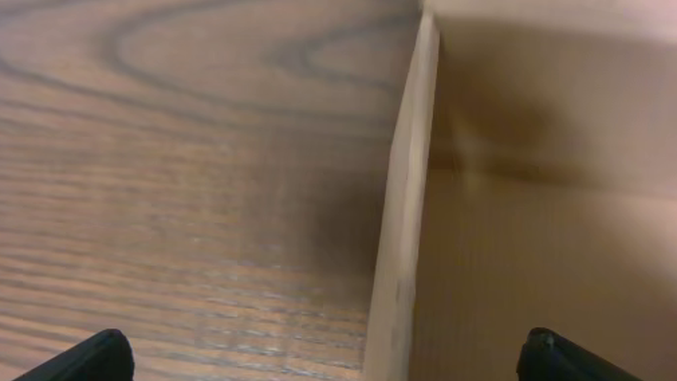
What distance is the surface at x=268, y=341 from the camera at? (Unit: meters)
0.189 meters
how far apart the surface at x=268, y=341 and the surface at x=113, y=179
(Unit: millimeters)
113 millimeters
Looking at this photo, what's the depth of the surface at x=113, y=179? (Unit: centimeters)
21.5 centimeters
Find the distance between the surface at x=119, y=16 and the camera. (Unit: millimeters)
249 millimeters
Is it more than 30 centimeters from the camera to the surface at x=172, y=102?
No
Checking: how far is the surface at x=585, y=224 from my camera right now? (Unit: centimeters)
20.6 centimeters
